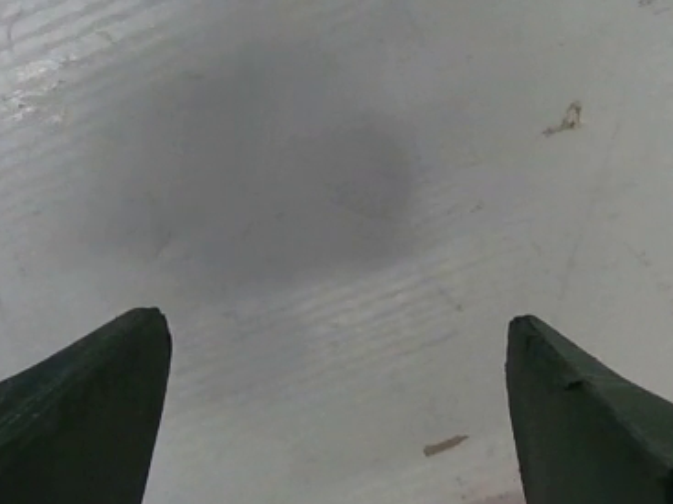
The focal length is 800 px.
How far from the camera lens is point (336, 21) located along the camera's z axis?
0.178 meters

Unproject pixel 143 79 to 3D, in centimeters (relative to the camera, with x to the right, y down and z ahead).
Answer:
(-4.3, -3.8, 17.7)

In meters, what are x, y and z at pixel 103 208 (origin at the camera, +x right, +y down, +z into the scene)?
(-0.053, -0.010, 0.184)

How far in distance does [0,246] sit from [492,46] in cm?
12.3

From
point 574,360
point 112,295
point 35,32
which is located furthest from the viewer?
point 112,295

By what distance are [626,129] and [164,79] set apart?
0.112 m

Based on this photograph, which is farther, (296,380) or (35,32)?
(296,380)

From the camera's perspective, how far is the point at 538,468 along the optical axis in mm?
120

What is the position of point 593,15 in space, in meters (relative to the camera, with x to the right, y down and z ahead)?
(0.061, -0.056, 0.185)

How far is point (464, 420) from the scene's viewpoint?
0.215m

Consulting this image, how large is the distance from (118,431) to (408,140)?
0.100 meters

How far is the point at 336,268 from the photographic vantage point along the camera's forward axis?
19.6 centimetres

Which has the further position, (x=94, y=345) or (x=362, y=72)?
(x=362, y=72)

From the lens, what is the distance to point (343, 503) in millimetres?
218

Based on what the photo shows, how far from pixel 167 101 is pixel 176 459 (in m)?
0.092

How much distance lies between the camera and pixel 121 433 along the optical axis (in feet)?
0.401

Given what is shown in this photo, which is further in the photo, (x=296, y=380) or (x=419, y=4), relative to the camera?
(x=296, y=380)

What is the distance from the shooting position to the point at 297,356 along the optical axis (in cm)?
20.3

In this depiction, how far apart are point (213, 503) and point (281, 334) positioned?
0.051 metres

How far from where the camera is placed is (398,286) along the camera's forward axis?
20.0 cm

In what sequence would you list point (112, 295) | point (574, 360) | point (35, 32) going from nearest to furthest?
point (574, 360), point (35, 32), point (112, 295)

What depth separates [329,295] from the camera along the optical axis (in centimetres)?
19.8

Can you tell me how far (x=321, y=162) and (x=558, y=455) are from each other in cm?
9.9
